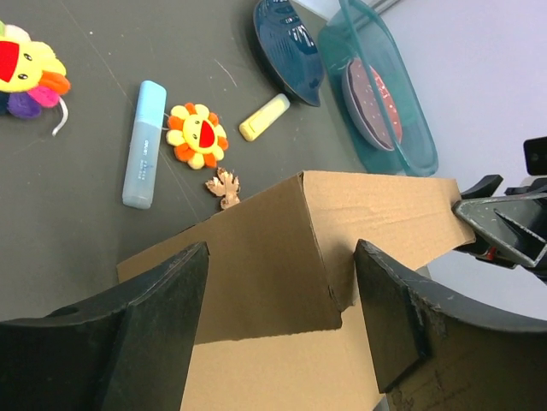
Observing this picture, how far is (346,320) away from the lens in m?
0.437

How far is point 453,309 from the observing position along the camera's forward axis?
7.3 cm

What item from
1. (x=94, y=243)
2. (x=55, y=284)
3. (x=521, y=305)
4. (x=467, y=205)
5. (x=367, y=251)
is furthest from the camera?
(x=521, y=305)

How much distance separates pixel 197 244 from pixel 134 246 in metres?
0.147

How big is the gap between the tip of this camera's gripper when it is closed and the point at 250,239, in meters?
0.014

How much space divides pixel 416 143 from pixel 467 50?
0.206 metres

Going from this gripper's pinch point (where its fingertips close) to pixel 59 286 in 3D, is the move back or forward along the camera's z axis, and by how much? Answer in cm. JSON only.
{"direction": "forward", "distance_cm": 6.7}

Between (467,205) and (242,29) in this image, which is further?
(242,29)

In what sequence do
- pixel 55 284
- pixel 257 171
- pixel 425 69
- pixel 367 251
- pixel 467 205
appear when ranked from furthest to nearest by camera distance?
pixel 425 69
pixel 257 171
pixel 467 205
pixel 55 284
pixel 367 251

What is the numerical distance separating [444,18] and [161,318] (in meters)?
0.826

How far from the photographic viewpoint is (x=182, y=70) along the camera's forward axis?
0.356m

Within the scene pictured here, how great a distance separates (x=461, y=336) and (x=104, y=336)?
2.67 inches

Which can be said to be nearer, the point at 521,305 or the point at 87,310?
the point at 87,310

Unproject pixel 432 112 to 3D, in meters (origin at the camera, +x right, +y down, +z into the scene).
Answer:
(0.340, -0.205, 0.728)

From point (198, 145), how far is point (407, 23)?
0.657m

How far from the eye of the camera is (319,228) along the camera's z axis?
5.37 inches

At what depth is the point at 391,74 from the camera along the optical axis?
75.2 centimetres

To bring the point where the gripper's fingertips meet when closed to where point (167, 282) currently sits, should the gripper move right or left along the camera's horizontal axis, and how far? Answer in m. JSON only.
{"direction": "left", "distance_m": 0.034}

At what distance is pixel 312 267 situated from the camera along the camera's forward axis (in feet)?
0.438

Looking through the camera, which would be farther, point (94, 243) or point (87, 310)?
point (94, 243)

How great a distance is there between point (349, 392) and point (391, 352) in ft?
1.159

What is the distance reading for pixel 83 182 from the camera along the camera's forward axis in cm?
24.7

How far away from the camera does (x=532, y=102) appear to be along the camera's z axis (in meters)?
0.617

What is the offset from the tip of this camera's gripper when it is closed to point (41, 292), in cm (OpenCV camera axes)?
(-15.0, 3.5, 5.9)

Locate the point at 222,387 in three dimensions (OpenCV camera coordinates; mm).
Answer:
(-47, 153, 280)

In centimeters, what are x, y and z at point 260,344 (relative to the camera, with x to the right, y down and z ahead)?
(-1.7, 13.4, 32.3)

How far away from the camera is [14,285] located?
200 mm
